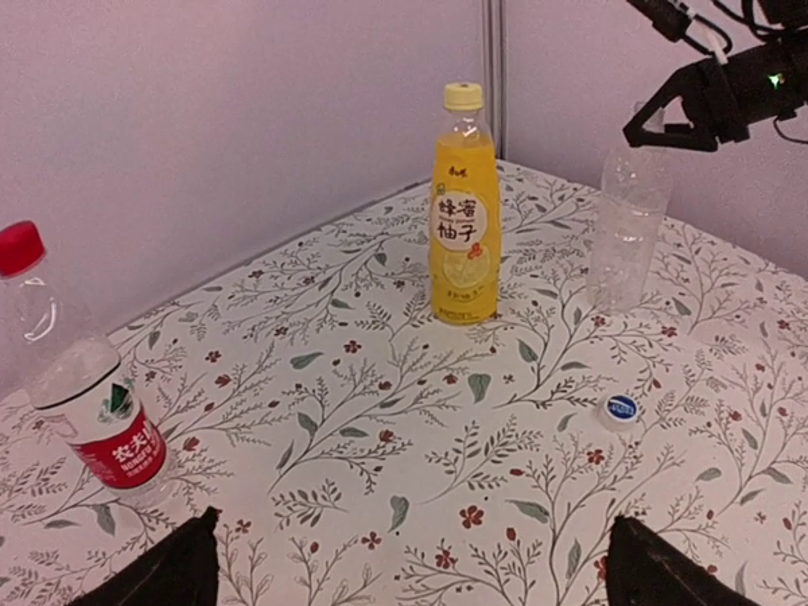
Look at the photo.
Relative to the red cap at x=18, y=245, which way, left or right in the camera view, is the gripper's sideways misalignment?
Right.
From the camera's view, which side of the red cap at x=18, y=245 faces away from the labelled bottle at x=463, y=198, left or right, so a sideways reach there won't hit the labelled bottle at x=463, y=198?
Left.
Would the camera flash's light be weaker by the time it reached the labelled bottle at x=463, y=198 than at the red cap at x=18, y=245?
Yes.
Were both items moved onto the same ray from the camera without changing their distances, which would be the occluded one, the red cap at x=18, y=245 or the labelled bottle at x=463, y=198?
The labelled bottle.
